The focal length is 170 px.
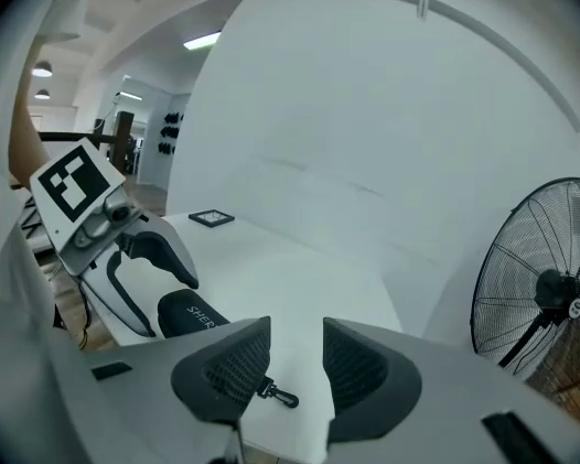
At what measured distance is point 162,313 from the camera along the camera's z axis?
157mm

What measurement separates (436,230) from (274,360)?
2.218 feet

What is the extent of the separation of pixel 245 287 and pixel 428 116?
2.700 ft

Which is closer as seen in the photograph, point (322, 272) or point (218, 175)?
point (322, 272)

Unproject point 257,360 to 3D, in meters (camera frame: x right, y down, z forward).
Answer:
(-0.021, 0.080, 0.087)

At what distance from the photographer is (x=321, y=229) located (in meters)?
0.64

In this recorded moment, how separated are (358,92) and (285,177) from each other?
44.4 cm

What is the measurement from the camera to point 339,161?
56.9 cm

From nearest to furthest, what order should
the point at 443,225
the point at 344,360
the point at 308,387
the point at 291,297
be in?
the point at 344,360 < the point at 308,387 < the point at 291,297 < the point at 443,225

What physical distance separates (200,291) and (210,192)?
60.1 cm

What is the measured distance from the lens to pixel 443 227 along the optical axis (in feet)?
1.60

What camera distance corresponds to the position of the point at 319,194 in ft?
2.01

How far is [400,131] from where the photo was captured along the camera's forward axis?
47.9cm

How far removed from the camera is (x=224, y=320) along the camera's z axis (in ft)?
0.58

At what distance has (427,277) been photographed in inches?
21.12

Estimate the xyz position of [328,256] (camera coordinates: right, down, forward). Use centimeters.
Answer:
(14.8, 9.4, 63.1)

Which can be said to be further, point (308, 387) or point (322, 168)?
point (322, 168)

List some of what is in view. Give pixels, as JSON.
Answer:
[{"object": "small black clip", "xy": [275, 394]}]
